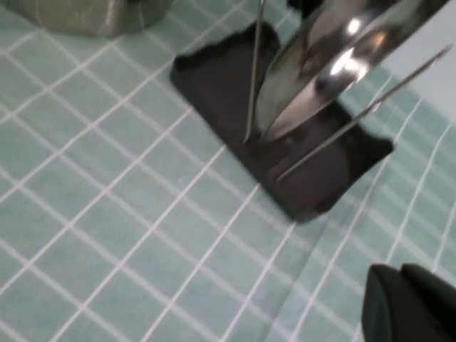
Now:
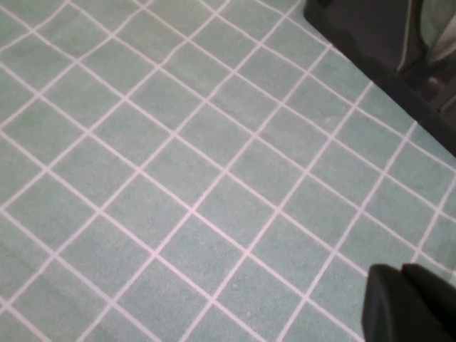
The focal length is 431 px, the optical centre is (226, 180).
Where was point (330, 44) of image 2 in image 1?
[191, 108]
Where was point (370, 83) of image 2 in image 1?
[224, 146]
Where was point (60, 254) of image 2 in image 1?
out of view
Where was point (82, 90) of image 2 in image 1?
out of view
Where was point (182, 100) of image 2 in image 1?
[33, 151]
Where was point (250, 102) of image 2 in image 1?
[105, 157]
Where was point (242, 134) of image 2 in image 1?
[92, 189]
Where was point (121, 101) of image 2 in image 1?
out of view
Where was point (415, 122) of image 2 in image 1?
[257, 185]
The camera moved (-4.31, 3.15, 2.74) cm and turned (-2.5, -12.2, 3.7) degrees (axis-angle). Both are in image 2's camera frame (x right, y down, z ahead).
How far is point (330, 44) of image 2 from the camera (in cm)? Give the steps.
Same point in image 1: (191, 108)
Lens distortion: small
Without the rotation = (191, 108) rotated by (2.5, 12.2, -3.7) degrees = (278, 88)
Shift in x = 278 - 330 = -52 px
Pixels from centre = 278 - 226 = 52 px
Depth = (focal length · move right - pixels from centre · move ahead) / shift = (431 · (-4.31) - 52 · 2.74) / (-52) = (-1857.61 - 142.48) / (-52) = -2000.09 / (-52) = 38.5 cm
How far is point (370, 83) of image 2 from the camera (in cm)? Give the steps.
Same point in image 1: (224, 146)
Lens distortion: small
Without the rotation = (224, 146) rotated by (2.5, 12.2, -3.7) degrees = (314, 123)
Shift in x = 314 - 370 = -56 px
Pixels from centre = 314 - 226 = 88 px
Depth = (focal length · move right - pixels from centre · move ahead) / shift = (431 · (-4.31) - 88 · 2.74) / (-56) = (-1857.61 - 241.12) / (-56) = -2098.73 / (-56) = 37.5 cm
